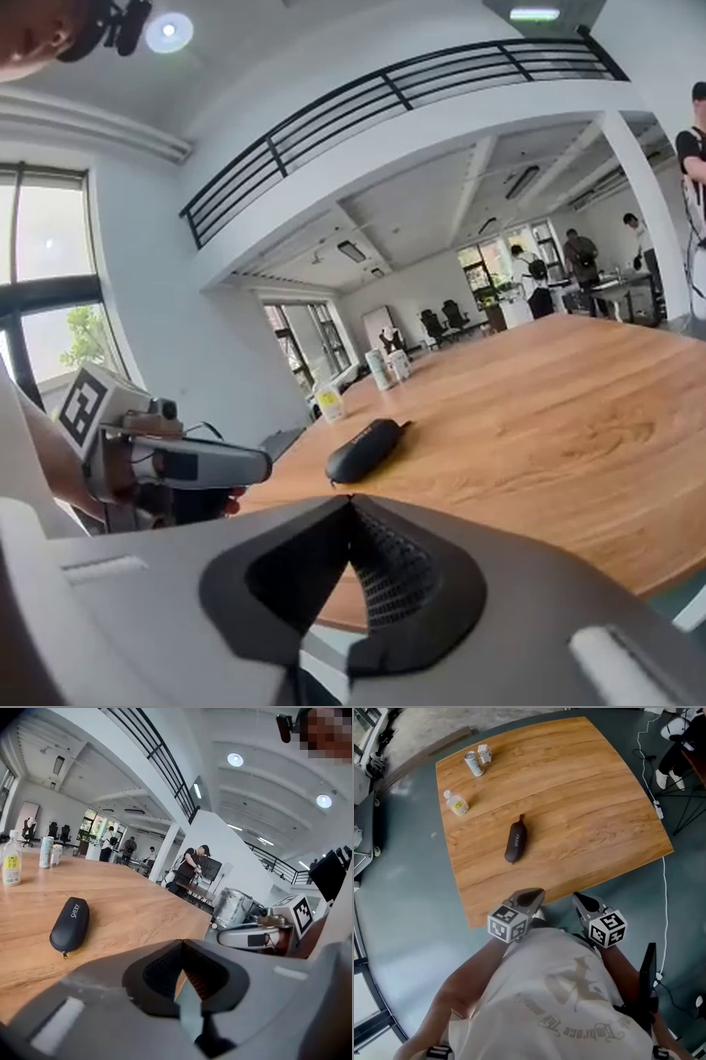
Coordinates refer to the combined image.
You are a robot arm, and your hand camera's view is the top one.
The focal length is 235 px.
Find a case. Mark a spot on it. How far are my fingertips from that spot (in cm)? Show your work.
Where the fingertips would meet: at (337, 490), depth ~ 10.7 cm
Case: at (365, 448), depth ~ 37.8 cm
Ahead = object depth - fingertip depth = 37.8 - 10.7 = 27.1 cm
Right of the fingertips ~ 2.9 cm
Down from the fingertips ~ 6.1 cm
Distance = sqrt(ahead**2 + right**2 + down**2) = sqrt(27.1**2 + 2.9**2 + 6.1**2) = 27.9 cm
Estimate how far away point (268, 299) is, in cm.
393.5
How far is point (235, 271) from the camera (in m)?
3.089
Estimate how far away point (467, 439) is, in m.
0.351
